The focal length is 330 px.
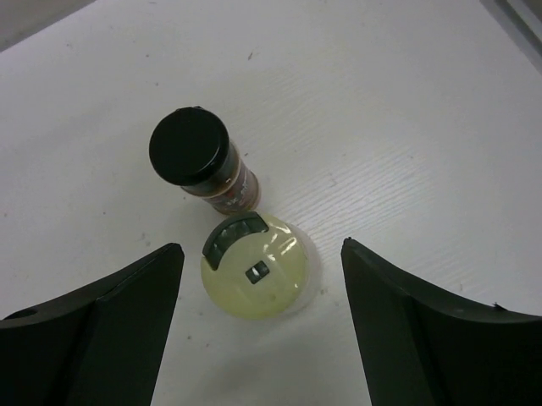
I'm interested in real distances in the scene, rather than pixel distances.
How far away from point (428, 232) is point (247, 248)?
15.5 cm

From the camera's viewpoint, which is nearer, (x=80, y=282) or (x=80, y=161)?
(x=80, y=282)

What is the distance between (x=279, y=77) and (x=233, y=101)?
4.4 cm

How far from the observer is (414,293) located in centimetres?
8.5

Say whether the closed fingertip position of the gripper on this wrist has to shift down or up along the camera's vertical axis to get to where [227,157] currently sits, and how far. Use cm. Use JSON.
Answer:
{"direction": "up", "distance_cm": 4.3}

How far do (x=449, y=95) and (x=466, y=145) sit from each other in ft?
0.140

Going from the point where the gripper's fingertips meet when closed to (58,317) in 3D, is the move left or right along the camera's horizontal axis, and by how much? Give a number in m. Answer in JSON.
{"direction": "left", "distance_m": 0.040}

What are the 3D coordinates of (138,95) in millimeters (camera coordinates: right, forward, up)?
(-119, 295, 99)

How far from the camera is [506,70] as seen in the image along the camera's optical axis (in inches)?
10.14

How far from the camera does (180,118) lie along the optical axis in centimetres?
16.5

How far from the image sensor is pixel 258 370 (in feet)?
0.769

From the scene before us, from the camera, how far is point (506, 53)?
0.260 metres

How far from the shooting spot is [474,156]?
0.809 ft

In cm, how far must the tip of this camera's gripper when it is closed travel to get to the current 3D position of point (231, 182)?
5.3

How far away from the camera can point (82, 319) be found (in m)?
0.072

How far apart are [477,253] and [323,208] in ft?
0.368

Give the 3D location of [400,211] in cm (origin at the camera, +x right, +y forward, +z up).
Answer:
(9.5, 24.5, -0.4)

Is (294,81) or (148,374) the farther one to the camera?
(294,81)

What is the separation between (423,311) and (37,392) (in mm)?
78

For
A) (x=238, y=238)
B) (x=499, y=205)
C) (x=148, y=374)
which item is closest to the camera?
(x=148, y=374)

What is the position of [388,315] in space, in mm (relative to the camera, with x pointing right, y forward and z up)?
(32, 90, -30)

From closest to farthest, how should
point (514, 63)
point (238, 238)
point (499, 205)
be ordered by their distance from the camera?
point (238, 238) < point (499, 205) < point (514, 63)

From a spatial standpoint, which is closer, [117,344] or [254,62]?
[117,344]

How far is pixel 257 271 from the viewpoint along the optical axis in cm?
14.2

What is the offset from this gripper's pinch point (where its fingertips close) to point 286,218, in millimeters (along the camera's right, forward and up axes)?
(16, 105, 10)

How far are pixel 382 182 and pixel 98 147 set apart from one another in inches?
9.45

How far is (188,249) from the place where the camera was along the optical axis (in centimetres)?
25.9
